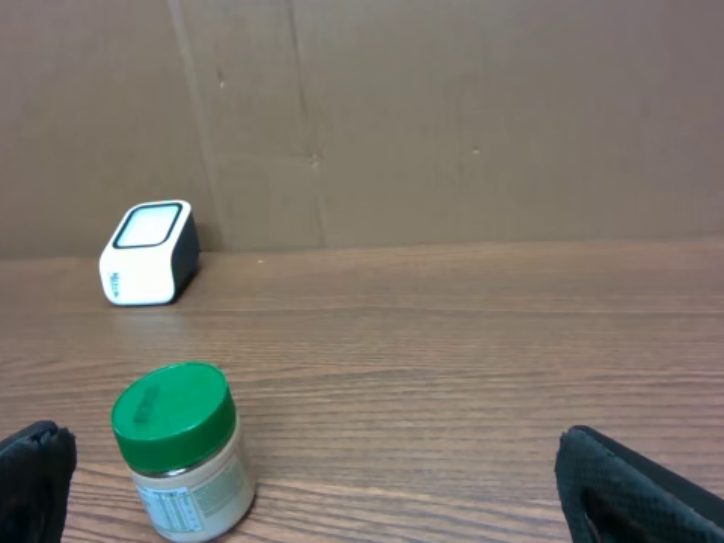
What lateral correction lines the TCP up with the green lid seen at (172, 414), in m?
0.083m left

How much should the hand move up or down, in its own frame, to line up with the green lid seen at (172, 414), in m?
0.109m down

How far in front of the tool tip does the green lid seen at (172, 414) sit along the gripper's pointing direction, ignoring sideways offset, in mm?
135mm

